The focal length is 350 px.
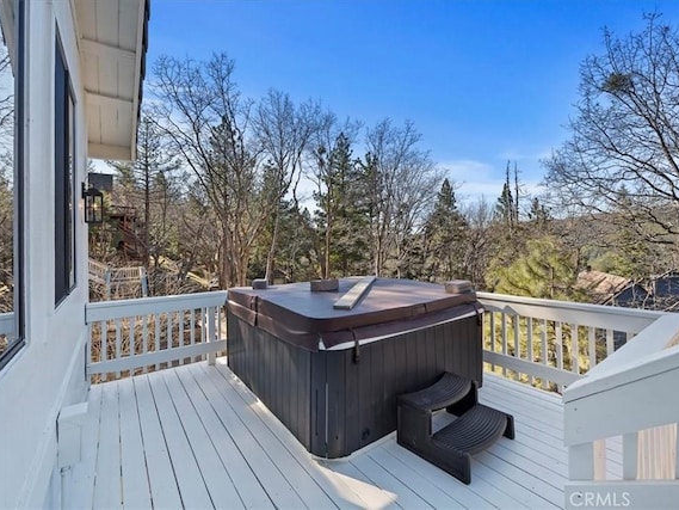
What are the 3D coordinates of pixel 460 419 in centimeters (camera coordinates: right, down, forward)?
(85, 116, 250)

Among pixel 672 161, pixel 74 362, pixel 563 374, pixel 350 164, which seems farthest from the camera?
pixel 350 164

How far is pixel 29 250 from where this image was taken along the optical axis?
1280mm

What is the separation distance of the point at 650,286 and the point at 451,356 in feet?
26.0

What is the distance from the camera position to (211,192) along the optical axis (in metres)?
12.5

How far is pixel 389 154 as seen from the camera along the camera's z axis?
13642mm

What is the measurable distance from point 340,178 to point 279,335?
1247 centimetres

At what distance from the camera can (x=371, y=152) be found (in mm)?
13821

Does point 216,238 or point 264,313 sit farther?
point 216,238

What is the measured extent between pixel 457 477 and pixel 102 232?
530 inches

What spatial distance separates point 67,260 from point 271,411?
1.91 m

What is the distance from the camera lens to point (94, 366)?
3.52 meters

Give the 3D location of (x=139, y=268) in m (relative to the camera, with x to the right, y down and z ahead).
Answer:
(-6.61, 0.43, 11.64)

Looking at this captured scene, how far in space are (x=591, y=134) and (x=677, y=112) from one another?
1.47 meters

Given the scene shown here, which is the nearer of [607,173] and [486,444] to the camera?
[486,444]

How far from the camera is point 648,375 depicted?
939mm

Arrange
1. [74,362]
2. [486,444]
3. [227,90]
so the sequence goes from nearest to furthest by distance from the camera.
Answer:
[486,444] → [74,362] → [227,90]

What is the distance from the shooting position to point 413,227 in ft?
45.4

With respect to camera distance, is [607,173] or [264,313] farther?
[607,173]

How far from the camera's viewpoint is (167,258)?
45.3 ft

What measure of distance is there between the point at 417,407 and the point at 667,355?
168 cm

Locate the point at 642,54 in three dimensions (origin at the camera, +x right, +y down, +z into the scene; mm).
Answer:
(6361, -4211, 7432)

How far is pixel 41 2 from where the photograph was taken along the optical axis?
1.52m
